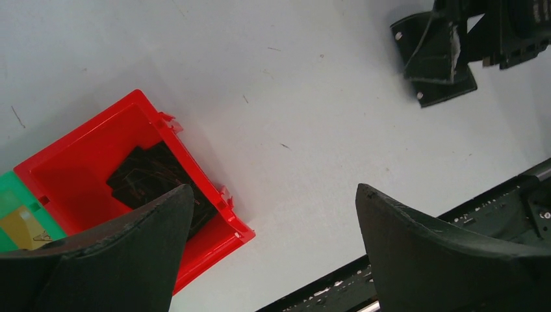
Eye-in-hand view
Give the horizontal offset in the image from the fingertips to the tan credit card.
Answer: left by 10.7 inches
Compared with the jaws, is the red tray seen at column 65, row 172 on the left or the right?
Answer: left
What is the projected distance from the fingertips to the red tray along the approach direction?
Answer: 2.9 inches
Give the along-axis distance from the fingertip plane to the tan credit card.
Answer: 2.0 inches
